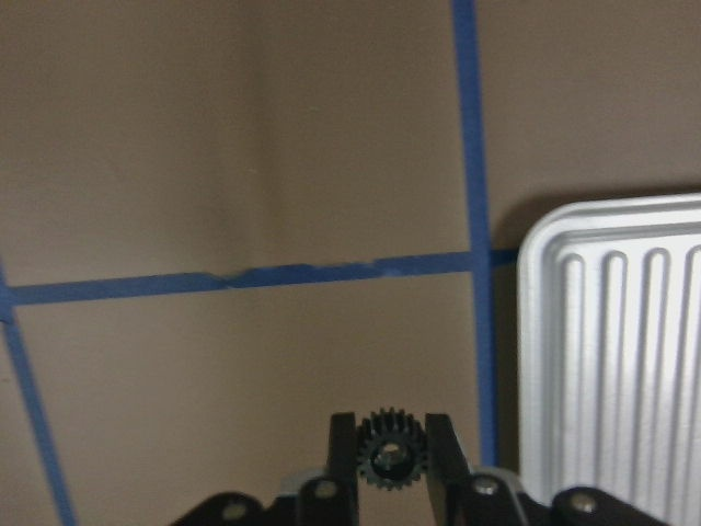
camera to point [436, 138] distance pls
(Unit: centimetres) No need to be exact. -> Approximately 23 centimetres.
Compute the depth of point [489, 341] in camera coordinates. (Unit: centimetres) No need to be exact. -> Around 26 centimetres.
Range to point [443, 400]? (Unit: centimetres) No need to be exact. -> About 27 centimetres from the camera.
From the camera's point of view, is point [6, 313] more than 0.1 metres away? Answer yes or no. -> Yes.
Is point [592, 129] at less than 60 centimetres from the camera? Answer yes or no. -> Yes.
